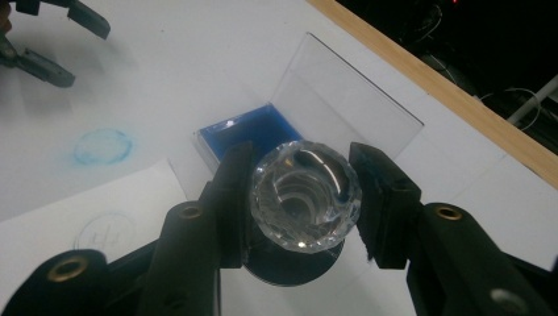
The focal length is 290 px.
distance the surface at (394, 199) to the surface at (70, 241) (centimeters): 23
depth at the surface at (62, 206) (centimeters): 23
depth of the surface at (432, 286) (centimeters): 7
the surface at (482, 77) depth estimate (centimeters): 160
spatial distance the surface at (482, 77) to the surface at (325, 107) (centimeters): 178
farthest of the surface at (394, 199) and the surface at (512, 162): surface at (512, 162)
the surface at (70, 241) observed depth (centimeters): 21
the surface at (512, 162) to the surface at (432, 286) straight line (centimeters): 36
